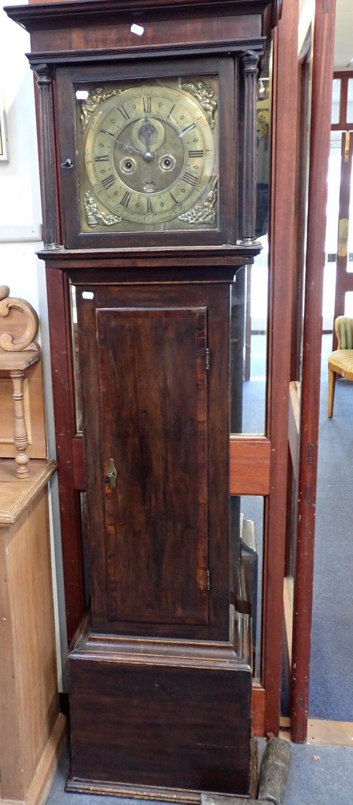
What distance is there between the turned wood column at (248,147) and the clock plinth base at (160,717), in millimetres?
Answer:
1351 millimetres.
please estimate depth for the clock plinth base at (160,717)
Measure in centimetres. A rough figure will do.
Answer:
235 centimetres.
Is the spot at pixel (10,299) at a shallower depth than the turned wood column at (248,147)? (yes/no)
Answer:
No.
